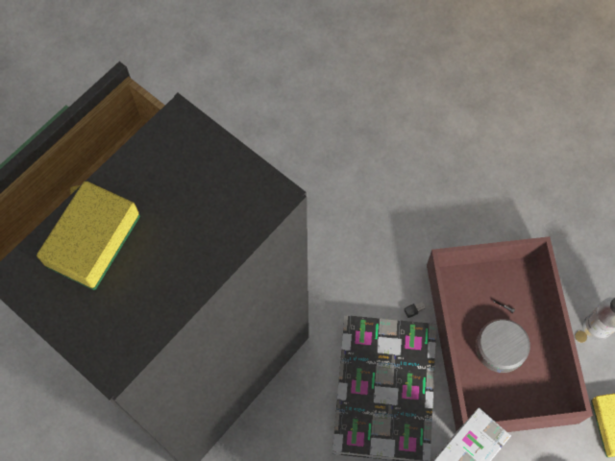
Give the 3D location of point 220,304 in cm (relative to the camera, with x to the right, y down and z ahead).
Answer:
(-9.4, 8.0, 93.8)

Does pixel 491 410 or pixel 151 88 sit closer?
pixel 491 410

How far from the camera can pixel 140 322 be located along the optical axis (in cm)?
88.6

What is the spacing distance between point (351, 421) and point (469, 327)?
0.859 ft

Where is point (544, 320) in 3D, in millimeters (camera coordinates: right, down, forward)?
(402, 152, 1475)

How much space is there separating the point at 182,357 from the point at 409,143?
0.795m

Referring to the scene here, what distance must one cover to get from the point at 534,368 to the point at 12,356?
2.859 ft

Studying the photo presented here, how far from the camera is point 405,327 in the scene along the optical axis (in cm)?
144.1

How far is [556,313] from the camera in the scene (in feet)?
4.721

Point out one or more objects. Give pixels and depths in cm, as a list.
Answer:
- book [385,389]: 140.2 cm
- can [503,345]: 142.3 cm

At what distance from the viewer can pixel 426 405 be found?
4.566 feet

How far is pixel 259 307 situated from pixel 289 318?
7.08 inches

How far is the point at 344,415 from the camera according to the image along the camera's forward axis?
1387mm

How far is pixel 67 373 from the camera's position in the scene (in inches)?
57.01

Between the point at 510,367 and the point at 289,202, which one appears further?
the point at 510,367

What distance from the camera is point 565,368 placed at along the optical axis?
1.425m

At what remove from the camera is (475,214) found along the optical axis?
5.096ft

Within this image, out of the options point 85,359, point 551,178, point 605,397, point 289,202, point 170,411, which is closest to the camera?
point 85,359
